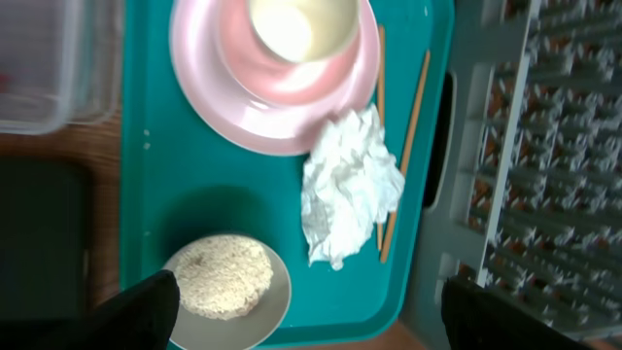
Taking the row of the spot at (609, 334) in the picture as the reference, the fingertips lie above it.
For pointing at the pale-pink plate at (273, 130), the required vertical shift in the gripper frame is down.
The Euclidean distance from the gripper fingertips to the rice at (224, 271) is 23.9 cm.
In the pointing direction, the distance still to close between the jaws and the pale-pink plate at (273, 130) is 22.0 cm.
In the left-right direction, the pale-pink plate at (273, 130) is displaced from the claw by 3.7 cm to the left.
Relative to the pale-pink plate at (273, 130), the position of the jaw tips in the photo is lower.
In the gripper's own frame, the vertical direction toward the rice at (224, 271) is down.
